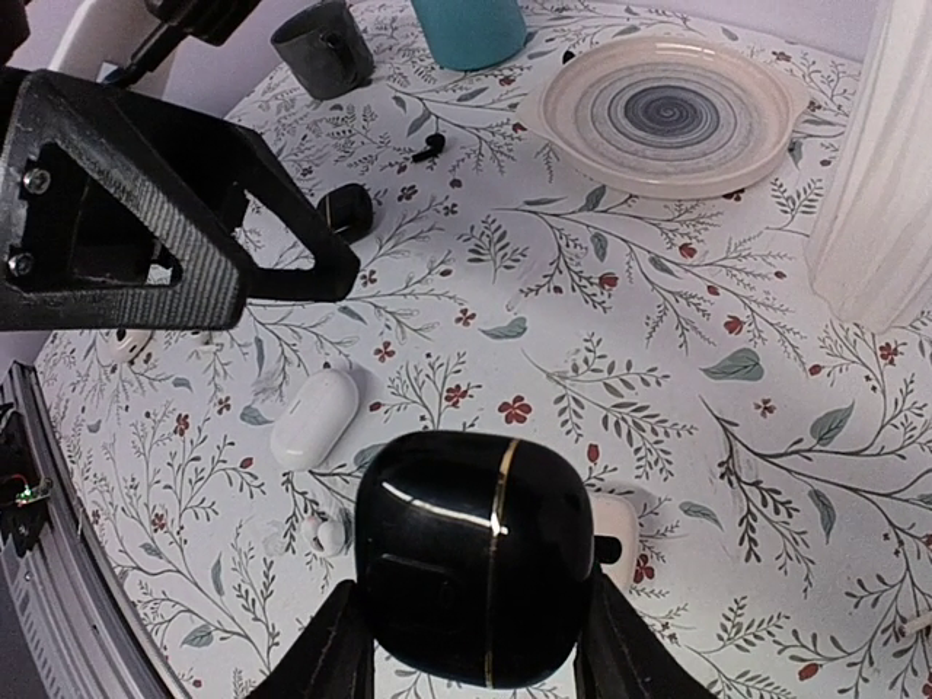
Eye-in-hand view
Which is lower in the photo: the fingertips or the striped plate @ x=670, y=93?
the fingertips
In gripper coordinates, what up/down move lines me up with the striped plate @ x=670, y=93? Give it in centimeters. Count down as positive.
-12.3
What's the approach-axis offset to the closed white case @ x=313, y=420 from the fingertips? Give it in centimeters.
16.6
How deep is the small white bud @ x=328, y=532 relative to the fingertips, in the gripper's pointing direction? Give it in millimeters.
120
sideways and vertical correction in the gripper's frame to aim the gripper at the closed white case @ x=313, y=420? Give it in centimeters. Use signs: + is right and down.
[-8.8, 6.6]
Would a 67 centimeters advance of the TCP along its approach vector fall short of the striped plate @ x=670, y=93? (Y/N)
N
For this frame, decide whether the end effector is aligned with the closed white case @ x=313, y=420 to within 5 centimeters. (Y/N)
N
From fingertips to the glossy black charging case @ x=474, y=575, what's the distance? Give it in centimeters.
2.4
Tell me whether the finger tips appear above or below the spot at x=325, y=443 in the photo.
below
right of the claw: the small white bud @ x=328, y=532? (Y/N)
N
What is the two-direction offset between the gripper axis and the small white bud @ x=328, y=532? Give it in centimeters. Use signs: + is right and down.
[-7.6, 10.8]
